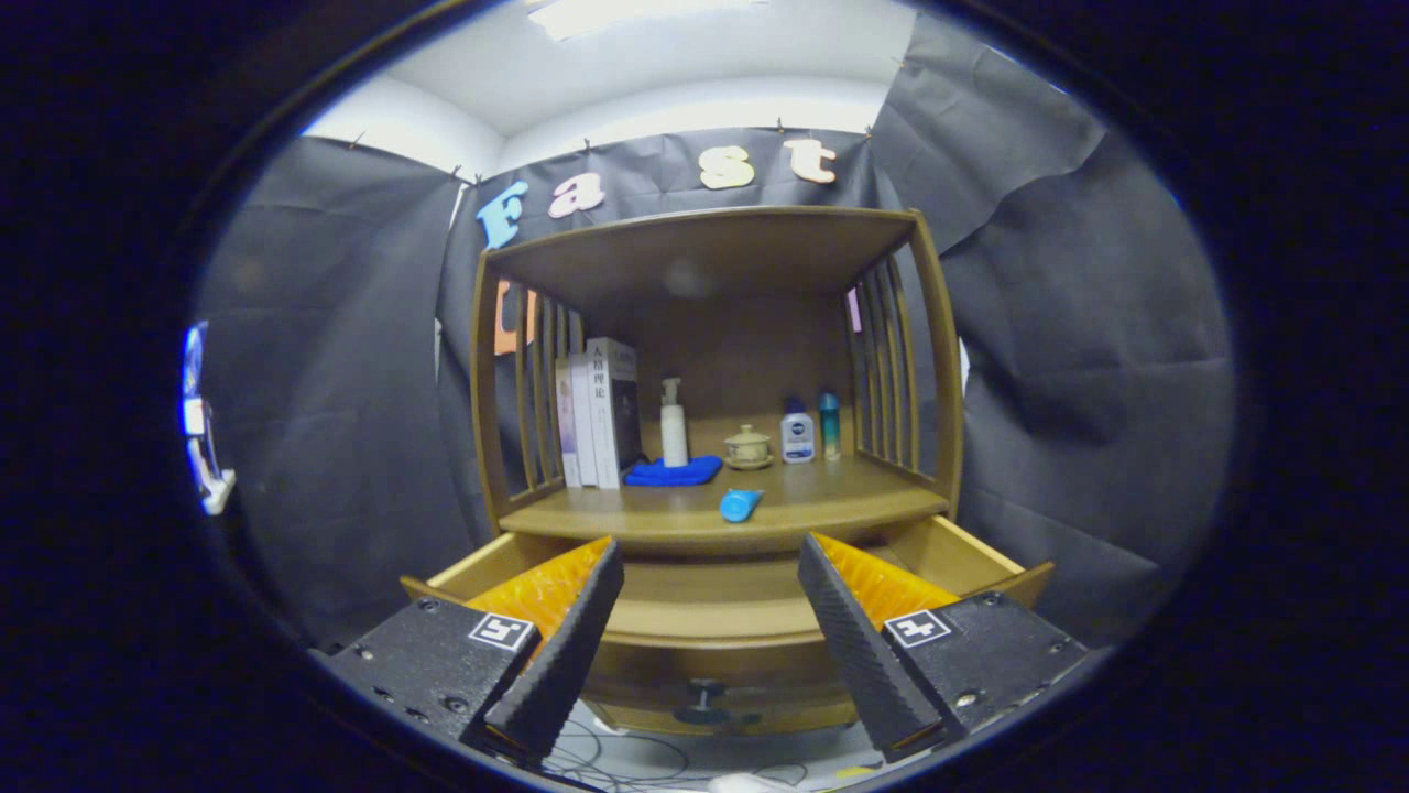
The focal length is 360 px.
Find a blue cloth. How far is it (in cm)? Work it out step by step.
Position in the image: (653, 475)
Opposite edges: (625, 478), (720, 468)
Apparent size = √((720 - 625)² + (478 - 468)²) = 96 px
Physical size ≈ 15.5 cm
Distance from the camera = focal length × physical size / apparent size = 360 × 15.5 / 96 = 58.1 cm
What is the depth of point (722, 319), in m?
0.694
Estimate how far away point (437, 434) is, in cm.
95.6
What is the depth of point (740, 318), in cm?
69.3
